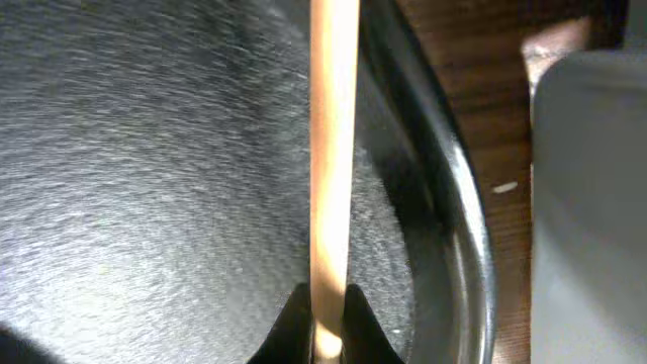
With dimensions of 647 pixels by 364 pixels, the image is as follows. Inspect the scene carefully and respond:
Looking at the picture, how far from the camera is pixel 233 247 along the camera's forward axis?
0.09m

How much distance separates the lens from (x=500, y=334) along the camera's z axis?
0.393 ft

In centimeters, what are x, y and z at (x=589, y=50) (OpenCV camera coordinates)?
(5.9, -2.9, 7.1)

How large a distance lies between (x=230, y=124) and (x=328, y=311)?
0.05 metres

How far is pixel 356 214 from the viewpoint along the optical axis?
89 millimetres

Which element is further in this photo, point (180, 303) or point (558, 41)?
point (180, 303)

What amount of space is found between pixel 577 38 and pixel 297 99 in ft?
0.20

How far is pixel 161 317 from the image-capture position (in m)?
0.10

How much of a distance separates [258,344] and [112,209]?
0.215ft

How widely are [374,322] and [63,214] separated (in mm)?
81

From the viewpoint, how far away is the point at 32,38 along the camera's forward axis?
0.204 feet

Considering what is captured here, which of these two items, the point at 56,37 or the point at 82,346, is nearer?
the point at 56,37

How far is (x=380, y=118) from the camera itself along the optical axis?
77 mm

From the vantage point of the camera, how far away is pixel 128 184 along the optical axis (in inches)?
3.10

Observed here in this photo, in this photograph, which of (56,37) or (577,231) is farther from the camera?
(577,231)

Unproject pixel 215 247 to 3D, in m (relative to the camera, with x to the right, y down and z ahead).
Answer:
(-0.029, 0.018, 0.090)

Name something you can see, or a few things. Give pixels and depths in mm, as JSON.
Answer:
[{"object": "chopstick", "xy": [332, 152], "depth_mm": 62}]

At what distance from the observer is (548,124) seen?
0.08 metres
